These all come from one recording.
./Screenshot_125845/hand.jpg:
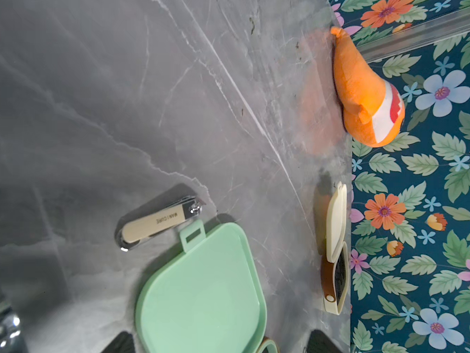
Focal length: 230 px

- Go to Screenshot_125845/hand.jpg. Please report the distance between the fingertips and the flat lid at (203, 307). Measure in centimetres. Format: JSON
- {"estimate_cm": 8.0}
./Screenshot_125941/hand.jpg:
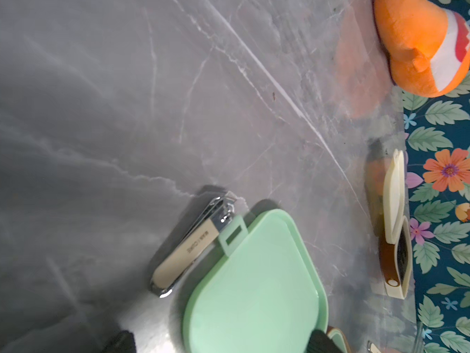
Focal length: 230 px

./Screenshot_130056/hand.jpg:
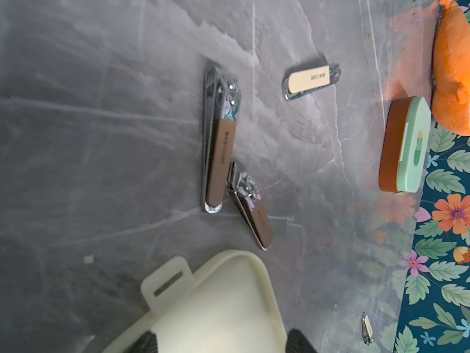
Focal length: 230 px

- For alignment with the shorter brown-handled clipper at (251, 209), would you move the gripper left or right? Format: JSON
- {"estimate": "right"}
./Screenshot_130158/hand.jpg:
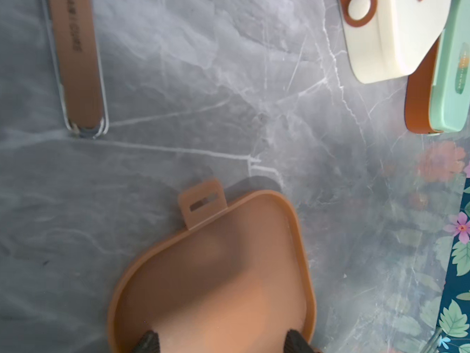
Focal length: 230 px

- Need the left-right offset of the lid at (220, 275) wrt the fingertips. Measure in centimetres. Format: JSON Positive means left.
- {"left_cm": 0.3}
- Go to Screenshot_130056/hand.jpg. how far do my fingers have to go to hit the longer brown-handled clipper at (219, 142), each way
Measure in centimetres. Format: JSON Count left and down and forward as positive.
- {"left_cm": 0.3, "down_cm": -6.6, "forward_cm": 4.2}
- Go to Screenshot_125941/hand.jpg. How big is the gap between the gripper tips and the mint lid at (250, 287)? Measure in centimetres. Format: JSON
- {"estimate_cm": 5.2}
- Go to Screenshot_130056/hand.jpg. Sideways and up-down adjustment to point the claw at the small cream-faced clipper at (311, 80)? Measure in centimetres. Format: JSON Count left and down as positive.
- {"left_cm": -5.5, "down_cm": -8.9}
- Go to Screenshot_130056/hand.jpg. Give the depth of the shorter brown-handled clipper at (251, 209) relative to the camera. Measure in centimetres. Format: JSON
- {"estimate_cm": 12.3}
